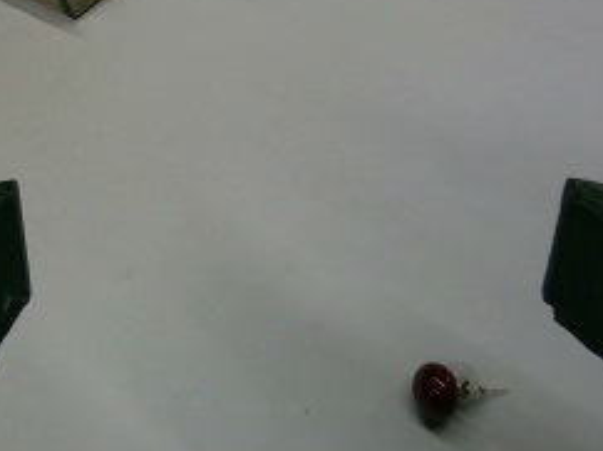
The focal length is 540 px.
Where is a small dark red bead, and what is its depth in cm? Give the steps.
Location: (435, 387)
Edges: (435, 363), (435, 422)
Span in pixels = 422 - 363 = 59 px
Actual span ≈ 1.2 cm
Depth = focal length · actual span / span in pixels = 540 · 1.2 / 59 = 11.0 cm
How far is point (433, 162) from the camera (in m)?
0.16
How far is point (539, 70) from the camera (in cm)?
18.0
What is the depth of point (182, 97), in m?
0.20
